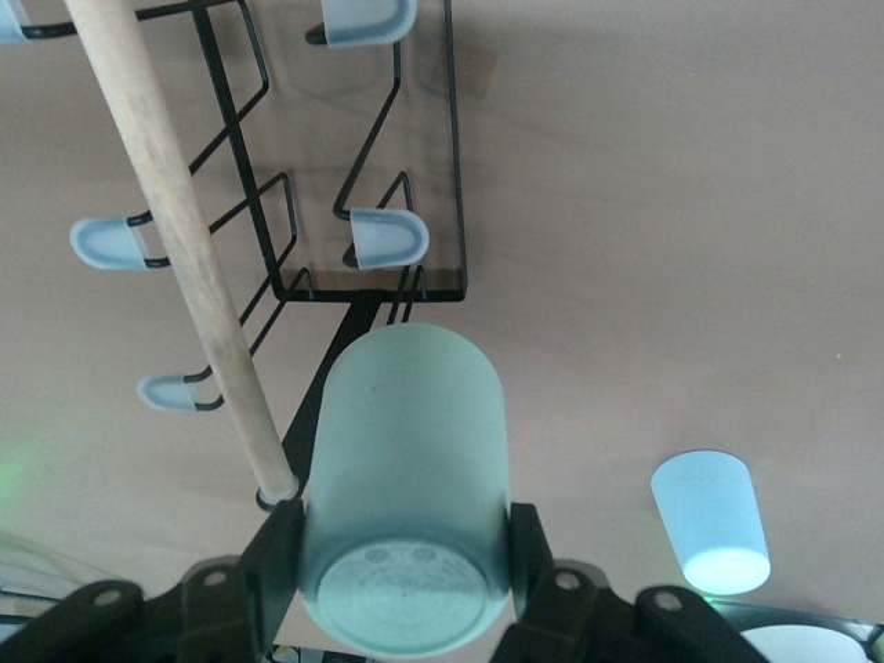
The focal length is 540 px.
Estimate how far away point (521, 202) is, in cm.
31.7
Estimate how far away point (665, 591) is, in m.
0.105
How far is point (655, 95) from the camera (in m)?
0.274
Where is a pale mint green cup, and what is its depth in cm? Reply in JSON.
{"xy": [404, 579], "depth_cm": 13.5}
